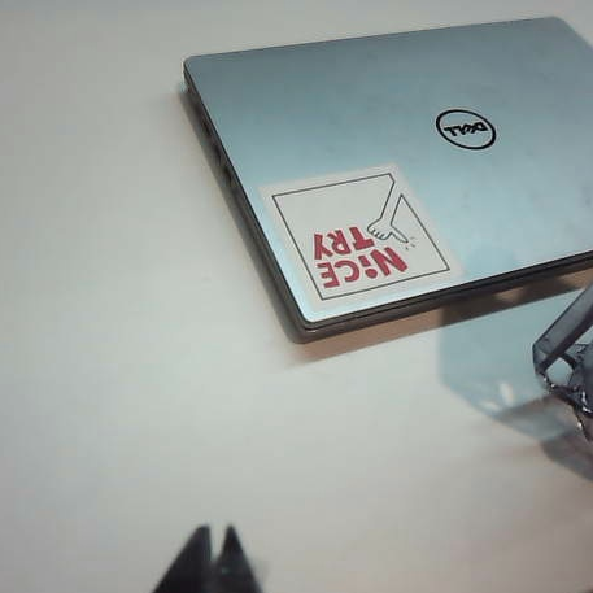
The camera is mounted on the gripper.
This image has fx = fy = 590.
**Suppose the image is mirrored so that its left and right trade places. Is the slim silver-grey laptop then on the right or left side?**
left

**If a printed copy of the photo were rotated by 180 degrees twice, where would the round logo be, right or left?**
right

